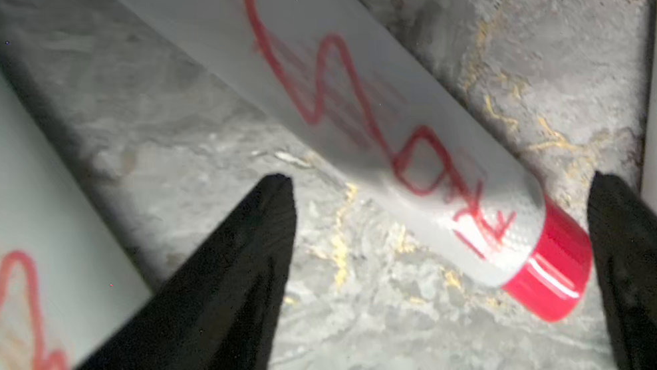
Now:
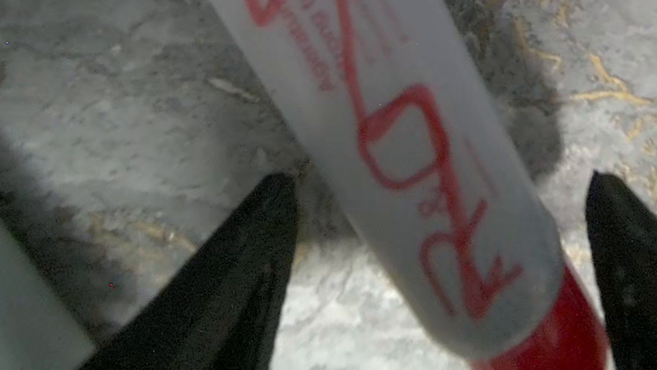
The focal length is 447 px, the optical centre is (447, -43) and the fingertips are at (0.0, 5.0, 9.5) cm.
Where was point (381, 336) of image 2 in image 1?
[400, 338]
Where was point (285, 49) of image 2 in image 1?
[337, 131]
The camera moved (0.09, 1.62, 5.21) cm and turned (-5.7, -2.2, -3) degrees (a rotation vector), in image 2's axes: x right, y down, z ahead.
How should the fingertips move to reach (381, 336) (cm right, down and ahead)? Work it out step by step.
Same point in image 1: (400, 338)
Lens distortion: small, but non-square pixels can throw off triangulation
Depth ≈ 10.7 cm
Right of the camera ≈ -1.6 cm
Down from the camera ≈ 8.5 cm
Offset = (right, down, depth) - fingertips = (-1.6, 8.5, 10.7) - (0.0, 5.0, 9.5) = (-1.6, 3.5, 1.2) cm
Is that point where the fingertips would close? no
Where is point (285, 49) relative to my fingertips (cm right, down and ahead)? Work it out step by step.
Same point in image 1: (337, 131)
Lens distortion: small
Corrected for the turn = (337, 131) rotated by (5.7, 2.2, 3) degrees = (351, 75)
Disparity in x = 351 - 285 = 66 px
Pixels from centre = 351 - 447 = -96 px
Depth = (focal length × move right - pixels from centre × move ahead) / disparity = (447 × 0.09 - (-96) × 5.21) / 66 = (40.23 - (-500.16)) / 66 = 540.39 / 66 = 8.2 cm
Right of the camera = (x - centre x) × depth / focal length = (285 - 447) × 8.2 / 447 = -3.0 cm
Down from the camera = (y - centre y) × depth / focal length = (49 - (-43)) × 8.2 / 447 = 1.7 cm
Offset = (right, down, depth) - fingertips = (-3.0, 1.7, 8.2) - (0.0, 5.0, 9.5) = (-3.0, -3.3, -1.3) cm
Is that point where the fingertips would close? no
